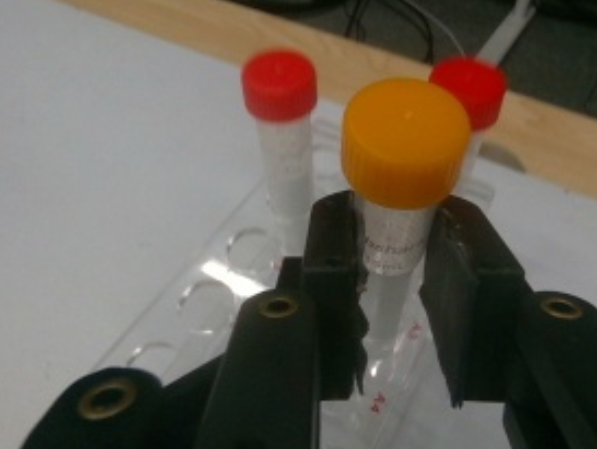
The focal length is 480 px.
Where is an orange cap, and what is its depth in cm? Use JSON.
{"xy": [405, 117], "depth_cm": 6.4}
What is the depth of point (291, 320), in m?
0.067
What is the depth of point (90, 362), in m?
0.207
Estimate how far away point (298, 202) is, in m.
0.162
